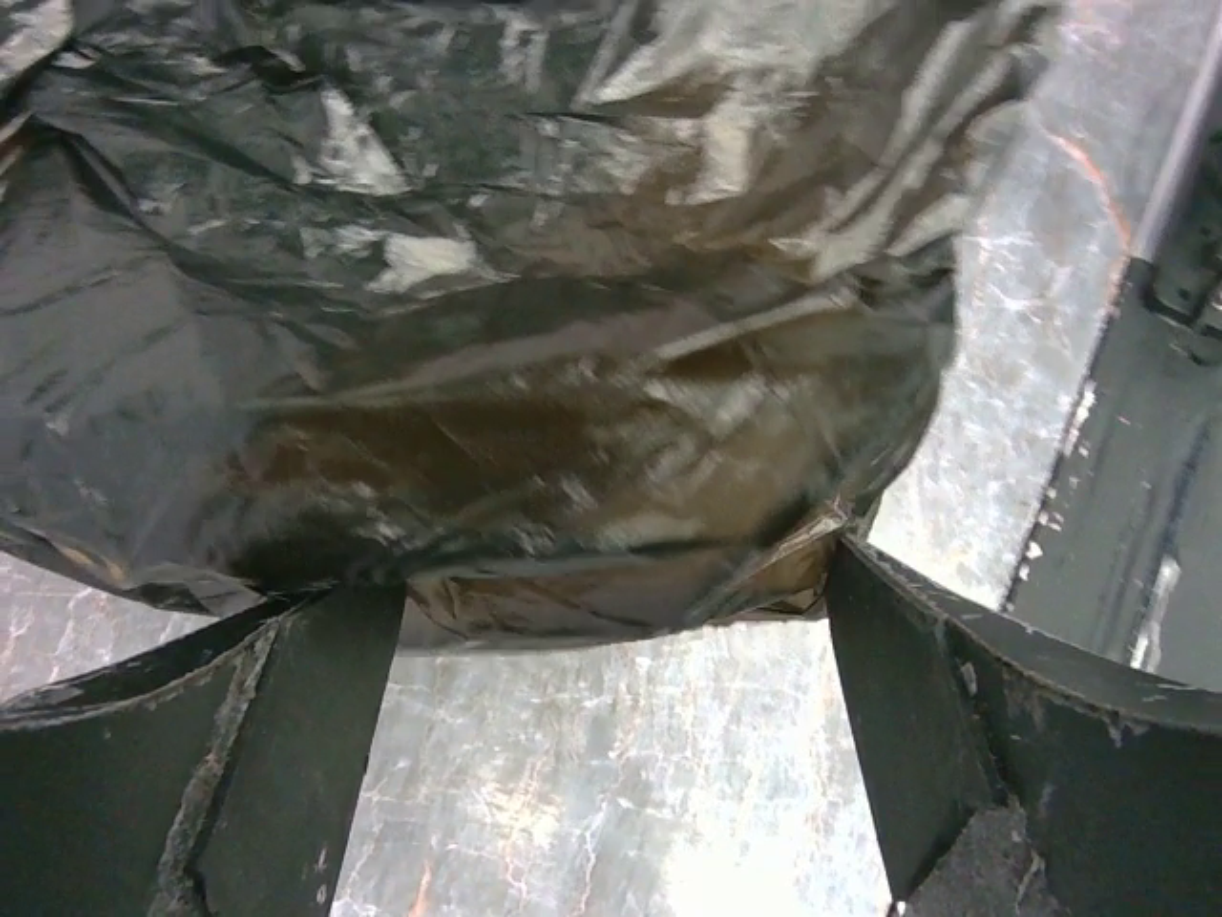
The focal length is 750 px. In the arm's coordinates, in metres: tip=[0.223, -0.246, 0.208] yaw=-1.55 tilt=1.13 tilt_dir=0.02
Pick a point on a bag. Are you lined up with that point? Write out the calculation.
Bag: pixel (541, 314)
Where the gripper would land, going straight down: (612, 559)
Offset right in the picture ≈ -0.009 m
Offset up in the picture ≈ 0.027 m
Picture right, in the arm's axes = (cos(yaw), sin(yaw)) = (cos(-1.55), sin(-1.55)) = (0.021, -1.000)
Picture up, in the arm's axes = (-sin(yaw), cos(yaw)) = (1.000, 0.021)
Move = offset right · picture right + offset up · picture up = -0.009 · (0.021, -1.000) + 0.027 · (1.000, 0.021) = (0.027, 0.010) m
Target = tip + move = (0.223, -0.246) + (0.027, 0.010) = (0.250, -0.236) m
Length of the move = √(0.027² + 0.010²) = 0.029 m
Lined up (within 0.02 m)? 0.029 ≥ 0.02, so no
